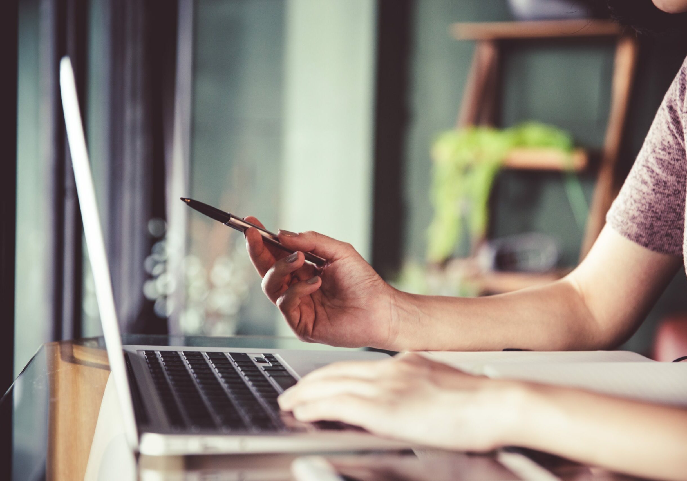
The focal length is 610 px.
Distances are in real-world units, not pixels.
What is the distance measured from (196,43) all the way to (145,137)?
631 mm

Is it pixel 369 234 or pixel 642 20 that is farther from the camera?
pixel 369 234

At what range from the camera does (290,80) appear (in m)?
2.76

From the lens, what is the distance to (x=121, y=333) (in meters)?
0.74

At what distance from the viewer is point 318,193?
2.74 metres

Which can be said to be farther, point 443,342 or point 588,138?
point 588,138

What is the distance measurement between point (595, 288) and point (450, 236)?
182 centimetres

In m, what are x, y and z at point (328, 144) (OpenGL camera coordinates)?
(-0.07, 0.43, -2.73)

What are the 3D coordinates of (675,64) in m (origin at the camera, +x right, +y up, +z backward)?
(1.41, 0.75, -2.60)

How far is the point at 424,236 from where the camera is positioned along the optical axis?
2908mm

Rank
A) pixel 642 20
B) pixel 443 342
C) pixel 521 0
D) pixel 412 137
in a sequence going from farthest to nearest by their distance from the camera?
pixel 412 137
pixel 521 0
pixel 642 20
pixel 443 342

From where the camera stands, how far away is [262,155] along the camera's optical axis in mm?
2777

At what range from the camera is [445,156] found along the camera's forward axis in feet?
8.46

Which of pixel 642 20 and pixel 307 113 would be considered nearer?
pixel 642 20

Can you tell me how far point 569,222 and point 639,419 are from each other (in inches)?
97.9

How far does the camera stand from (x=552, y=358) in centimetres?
68

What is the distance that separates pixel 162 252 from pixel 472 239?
1370 millimetres

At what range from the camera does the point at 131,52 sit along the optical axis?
213 centimetres

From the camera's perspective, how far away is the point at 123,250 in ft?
6.99

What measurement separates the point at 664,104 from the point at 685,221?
177mm

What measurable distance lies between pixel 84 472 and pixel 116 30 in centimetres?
181

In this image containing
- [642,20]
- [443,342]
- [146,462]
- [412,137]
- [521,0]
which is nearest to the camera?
[146,462]

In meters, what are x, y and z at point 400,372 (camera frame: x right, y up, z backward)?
(0.04, -0.10, -0.47)
